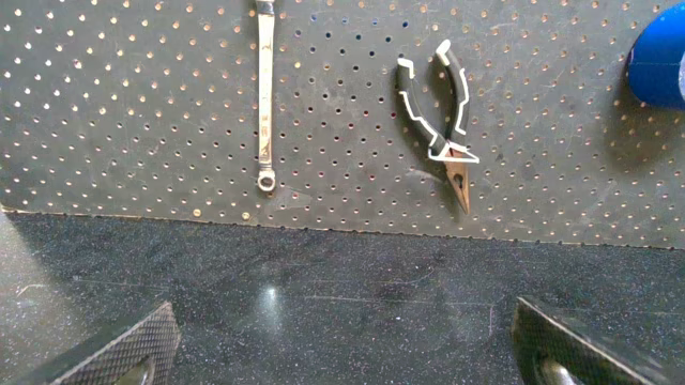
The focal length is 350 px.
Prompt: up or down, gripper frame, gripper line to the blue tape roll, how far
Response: up by 5.0 centimetres

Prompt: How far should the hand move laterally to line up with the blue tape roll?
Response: right by 24.9 centimetres

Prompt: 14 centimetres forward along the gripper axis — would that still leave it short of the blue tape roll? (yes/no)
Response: yes

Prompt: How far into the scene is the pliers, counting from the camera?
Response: 32.3 centimetres

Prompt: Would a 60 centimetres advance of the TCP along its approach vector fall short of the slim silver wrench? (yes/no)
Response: no

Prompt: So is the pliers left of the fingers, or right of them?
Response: right

